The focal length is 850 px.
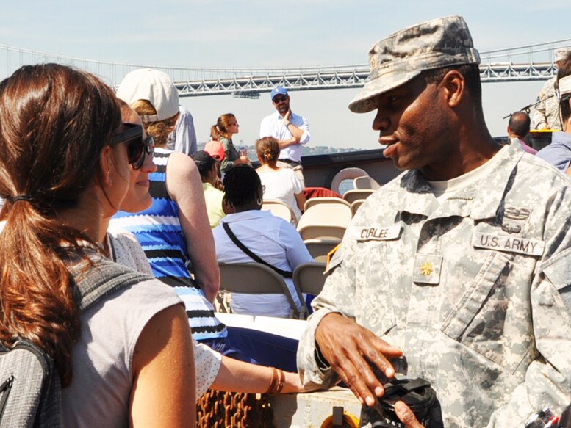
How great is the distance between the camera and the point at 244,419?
2527mm

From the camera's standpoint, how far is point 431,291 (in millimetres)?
1865

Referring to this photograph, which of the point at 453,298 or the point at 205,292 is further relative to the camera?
the point at 205,292

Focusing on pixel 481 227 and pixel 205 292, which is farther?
pixel 205 292

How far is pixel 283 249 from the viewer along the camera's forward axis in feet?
16.5

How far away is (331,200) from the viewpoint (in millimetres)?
7582

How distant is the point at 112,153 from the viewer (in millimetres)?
1580

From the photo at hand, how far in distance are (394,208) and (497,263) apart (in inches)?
12.6

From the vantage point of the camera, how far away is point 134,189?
225cm

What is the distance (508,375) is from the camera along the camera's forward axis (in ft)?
5.80

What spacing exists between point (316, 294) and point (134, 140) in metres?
3.27

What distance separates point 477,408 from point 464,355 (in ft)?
0.37

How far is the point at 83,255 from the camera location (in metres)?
1.48

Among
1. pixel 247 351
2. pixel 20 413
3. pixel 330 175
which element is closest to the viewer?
pixel 20 413

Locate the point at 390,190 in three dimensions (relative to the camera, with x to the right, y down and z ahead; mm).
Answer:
(258, -58, 2084)

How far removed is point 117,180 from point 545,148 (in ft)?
8.14

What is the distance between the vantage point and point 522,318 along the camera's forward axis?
1.75 meters

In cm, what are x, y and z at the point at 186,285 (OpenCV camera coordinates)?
(-35, 26, 304)

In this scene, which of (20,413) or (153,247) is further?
(153,247)

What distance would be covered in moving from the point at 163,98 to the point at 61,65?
5.46 feet

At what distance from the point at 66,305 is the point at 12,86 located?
0.42m

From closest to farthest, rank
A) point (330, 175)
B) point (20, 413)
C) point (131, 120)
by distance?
point (20, 413) < point (131, 120) < point (330, 175)

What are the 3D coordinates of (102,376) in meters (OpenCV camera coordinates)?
(-0.30, 0.27, 1.40)
